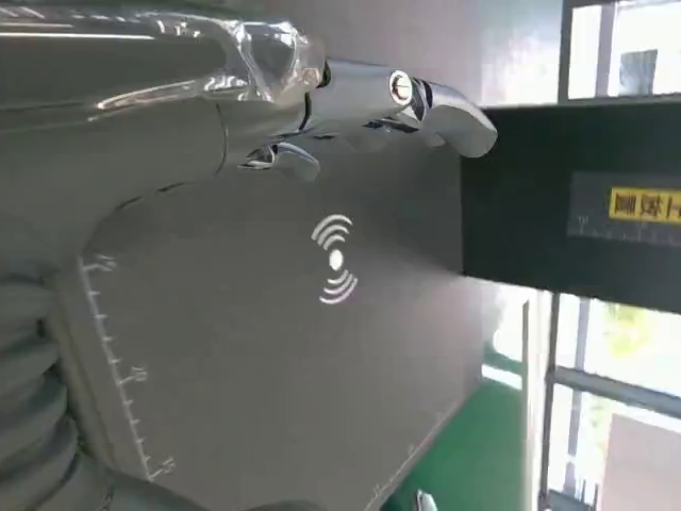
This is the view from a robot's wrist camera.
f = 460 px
### Point (653, 389) or point (560, 215), farther from camera?
point (653, 389)

### How far apart are point (584, 228) and point (560, 215) in real space, point to point (centimeters)?
2.0

### depth of point (347, 446)
In centimeters, please.
31.8

### please estimate depth for point (522, 135)
In centimeters, please.
33.8

### how far apart point (522, 135) and point (429, 201)
In centimeters, please.
8.7

### Distance between point (347, 446) and point (653, 389) please
In centimeters, please.
235.6

### I want to know how far point (430, 68) is from the camera. In centimeters, please.
34.2

